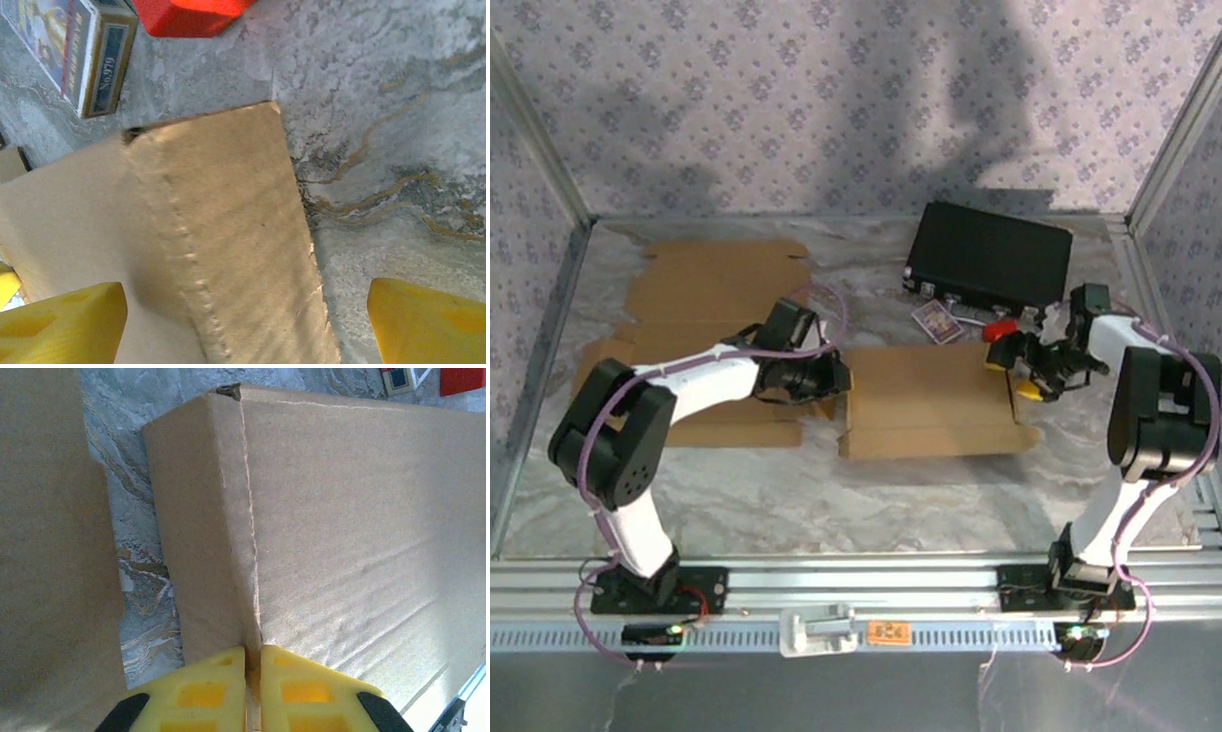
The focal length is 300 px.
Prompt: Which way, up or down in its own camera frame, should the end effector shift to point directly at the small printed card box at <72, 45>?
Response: up

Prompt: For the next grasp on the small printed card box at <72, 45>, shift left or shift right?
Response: left

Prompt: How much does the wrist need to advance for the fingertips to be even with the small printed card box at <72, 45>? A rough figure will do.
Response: 3in

